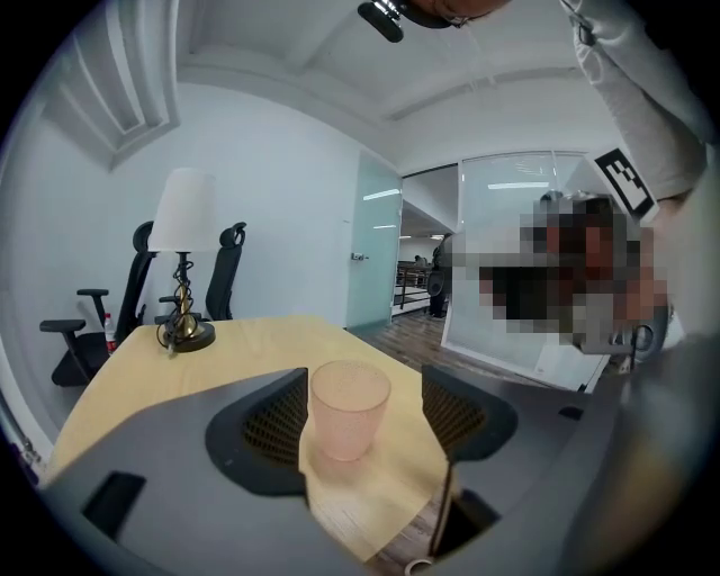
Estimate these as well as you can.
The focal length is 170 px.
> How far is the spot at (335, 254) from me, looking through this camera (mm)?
The distance between the lens and the spot at (335, 254) is 1819 mm.
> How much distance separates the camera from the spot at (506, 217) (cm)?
From the viewpoint of this photo, the spot at (506, 217) is 138.2 cm away.
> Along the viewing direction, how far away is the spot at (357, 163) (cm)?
Measured from the camera, the spot at (357, 163) is 179.9 cm away.
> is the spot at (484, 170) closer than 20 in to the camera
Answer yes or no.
No
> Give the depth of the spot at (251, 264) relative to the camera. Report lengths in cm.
Measured from the camera, the spot at (251, 264) is 127.5 cm away.
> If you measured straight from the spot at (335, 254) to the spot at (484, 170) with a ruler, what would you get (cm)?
The segment joining the spot at (335, 254) and the spot at (484, 170) has a length of 198.0 cm.
